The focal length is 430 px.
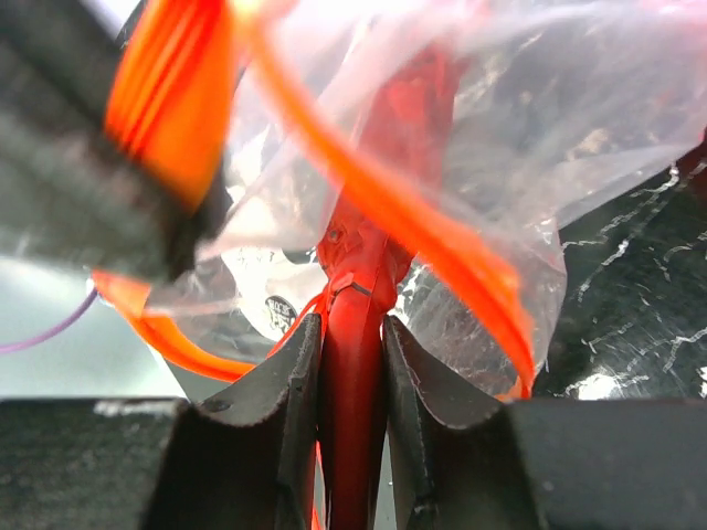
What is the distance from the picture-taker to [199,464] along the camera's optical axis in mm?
43

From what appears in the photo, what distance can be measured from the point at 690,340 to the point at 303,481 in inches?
9.55

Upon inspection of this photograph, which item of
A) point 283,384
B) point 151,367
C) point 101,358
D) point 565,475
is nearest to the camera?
point 565,475

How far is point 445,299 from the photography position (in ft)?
0.979

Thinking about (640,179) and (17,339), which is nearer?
(640,179)

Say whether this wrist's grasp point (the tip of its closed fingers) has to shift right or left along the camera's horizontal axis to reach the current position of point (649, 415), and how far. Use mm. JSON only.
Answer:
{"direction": "right", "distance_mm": 25}

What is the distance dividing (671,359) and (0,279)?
69.3 centimetres

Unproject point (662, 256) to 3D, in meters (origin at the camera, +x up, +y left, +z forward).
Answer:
(0.008, -0.177, 0.249)

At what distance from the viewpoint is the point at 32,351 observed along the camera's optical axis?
48.1 centimetres

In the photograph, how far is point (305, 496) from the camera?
0.097 meters

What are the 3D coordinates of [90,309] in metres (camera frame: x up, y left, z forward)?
(-0.042, 0.282, 0.452)

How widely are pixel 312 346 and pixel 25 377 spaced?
522 millimetres

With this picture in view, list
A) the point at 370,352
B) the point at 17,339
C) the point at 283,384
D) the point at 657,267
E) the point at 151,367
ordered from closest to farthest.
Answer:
the point at 283,384 → the point at 370,352 → the point at 657,267 → the point at 151,367 → the point at 17,339

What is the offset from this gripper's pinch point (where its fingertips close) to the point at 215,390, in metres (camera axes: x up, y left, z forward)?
(-0.082, 0.117, 0.212)

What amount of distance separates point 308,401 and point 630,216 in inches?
9.70

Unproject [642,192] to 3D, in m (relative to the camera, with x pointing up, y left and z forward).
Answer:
(0.047, -0.172, 0.259)

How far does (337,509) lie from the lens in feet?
0.337

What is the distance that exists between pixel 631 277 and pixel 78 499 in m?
0.288

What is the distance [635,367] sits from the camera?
24.4cm

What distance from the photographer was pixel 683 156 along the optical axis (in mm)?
253

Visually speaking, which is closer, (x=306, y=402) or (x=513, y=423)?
(x=513, y=423)

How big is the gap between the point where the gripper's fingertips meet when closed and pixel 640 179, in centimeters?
21.7

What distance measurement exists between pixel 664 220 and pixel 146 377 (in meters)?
0.424

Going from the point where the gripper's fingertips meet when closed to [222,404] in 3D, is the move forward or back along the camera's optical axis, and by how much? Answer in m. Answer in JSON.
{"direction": "back", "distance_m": 0.074}

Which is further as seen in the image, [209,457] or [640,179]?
[640,179]

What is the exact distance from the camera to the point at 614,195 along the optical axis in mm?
258

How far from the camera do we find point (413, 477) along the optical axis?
73 millimetres
